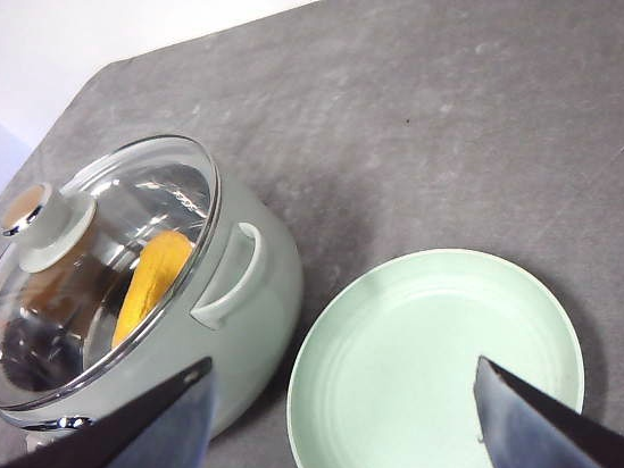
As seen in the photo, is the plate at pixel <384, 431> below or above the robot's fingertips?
below
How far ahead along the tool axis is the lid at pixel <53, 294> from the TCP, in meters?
roughly 0.311 meters
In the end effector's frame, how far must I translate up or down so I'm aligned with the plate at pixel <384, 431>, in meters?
0.155 meters down
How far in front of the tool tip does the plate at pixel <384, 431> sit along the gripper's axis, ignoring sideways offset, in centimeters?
roughly 17.0 centimeters
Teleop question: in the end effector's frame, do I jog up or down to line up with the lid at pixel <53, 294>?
down
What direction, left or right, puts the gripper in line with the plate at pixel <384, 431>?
right
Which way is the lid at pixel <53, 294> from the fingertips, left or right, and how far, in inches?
10.4 inches left
